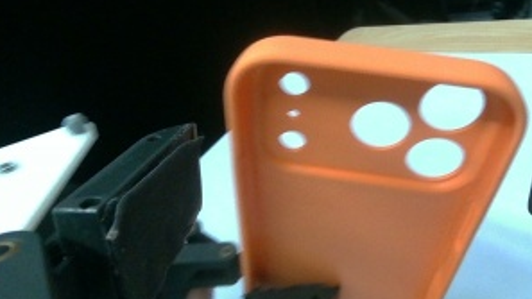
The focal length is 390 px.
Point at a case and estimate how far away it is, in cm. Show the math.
Location: (368, 205)
Edge pixels: (236, 179), (485, 210)
Size in the image = sqrt((485 - 236)^2 + (210 - 179)^2) = 251 px
Real size ≈ 7.4 cm
Distance from the camera = focal length * real size / size in the image = 390 * 7.4 / 251 = 11.5 cm
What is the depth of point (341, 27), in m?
1.598
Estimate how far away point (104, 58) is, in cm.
98.7
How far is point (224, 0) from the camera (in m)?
1.216
